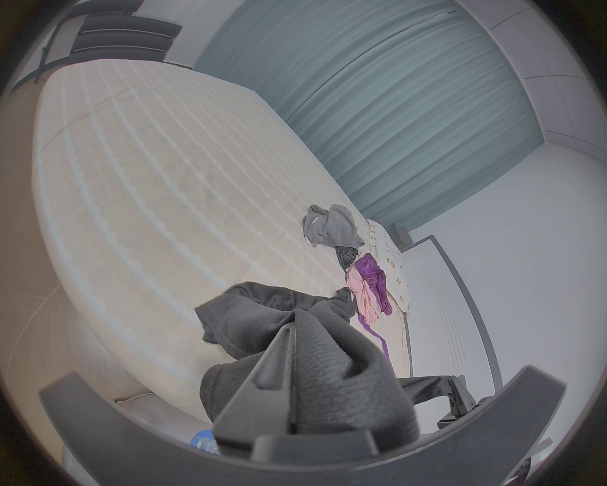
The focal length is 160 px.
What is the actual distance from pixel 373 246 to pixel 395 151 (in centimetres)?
96.2

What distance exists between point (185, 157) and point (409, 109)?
170.6 centimetres

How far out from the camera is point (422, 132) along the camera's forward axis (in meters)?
1.088

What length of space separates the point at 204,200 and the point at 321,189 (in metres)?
0.679

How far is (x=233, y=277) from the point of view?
0.938ft

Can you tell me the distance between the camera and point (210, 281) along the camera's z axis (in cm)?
24.9

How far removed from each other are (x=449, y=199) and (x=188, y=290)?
2062mm

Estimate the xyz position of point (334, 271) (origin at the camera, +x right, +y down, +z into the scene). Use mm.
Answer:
(108, 99, 560)

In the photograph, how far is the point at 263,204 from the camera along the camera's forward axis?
0.446 m

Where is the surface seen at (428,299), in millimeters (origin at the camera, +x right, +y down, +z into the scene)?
(821, 368, 872)

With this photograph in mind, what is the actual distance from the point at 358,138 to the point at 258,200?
53.90 inches

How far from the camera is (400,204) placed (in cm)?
151.1

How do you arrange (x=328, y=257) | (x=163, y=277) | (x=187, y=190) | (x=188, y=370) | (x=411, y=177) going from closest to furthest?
1. (x=188, y=370)
2. (x=163, y=277)
3. (x=187, y=190)
4. (x=328, y=257)
5. (x=411, y=177)

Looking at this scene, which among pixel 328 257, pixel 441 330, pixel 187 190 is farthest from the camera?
pixel 441 330

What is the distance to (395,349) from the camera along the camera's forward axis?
0.639m

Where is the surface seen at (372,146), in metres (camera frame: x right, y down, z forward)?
(0.642, -0.891, 1.307)

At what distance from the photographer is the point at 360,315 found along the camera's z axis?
1.743ft

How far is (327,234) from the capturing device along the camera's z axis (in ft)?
1.804

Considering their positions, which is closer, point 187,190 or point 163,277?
point 163,277

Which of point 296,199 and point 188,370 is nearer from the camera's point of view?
point 188,370

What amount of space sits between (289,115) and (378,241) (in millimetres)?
1430

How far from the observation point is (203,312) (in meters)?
0.211

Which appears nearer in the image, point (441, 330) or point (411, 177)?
point (441, 330)
